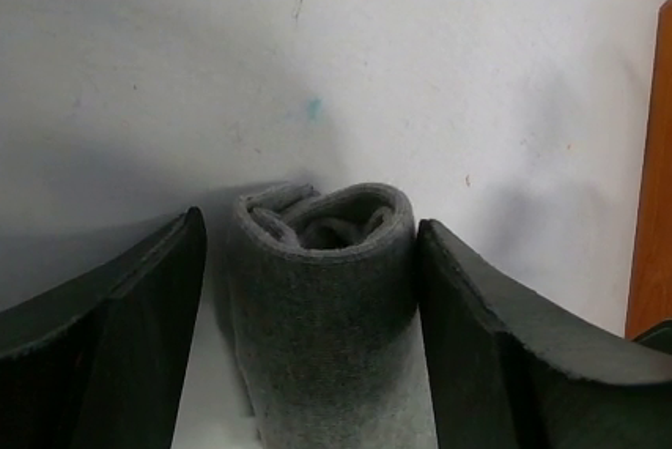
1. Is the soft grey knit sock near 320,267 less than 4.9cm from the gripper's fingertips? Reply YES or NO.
YES
